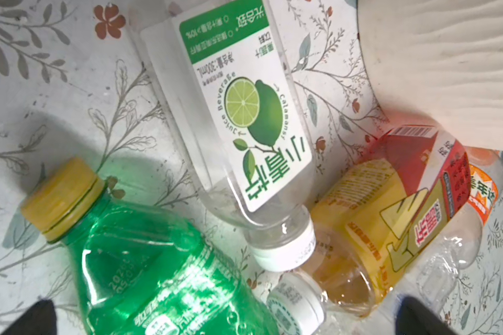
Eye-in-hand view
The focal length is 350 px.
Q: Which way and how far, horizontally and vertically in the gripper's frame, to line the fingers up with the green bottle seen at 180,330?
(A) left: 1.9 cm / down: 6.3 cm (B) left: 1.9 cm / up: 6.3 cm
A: (A) left: 1.9 cm / down: 6.3 cm
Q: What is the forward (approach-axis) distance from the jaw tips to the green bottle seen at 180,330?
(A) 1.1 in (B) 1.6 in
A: (B) 1.6 in
